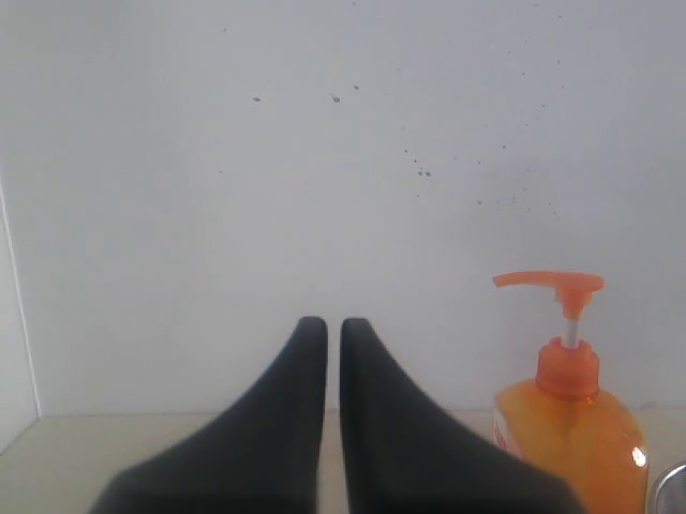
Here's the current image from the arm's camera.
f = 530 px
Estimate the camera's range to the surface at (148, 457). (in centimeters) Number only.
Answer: 60.1
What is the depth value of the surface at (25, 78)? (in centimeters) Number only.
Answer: 59.4
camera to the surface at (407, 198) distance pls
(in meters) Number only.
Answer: 0.622
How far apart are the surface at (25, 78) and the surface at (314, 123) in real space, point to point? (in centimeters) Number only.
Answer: 32.5
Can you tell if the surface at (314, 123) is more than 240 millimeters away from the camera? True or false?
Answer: True
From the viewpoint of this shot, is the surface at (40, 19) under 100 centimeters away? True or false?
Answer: True
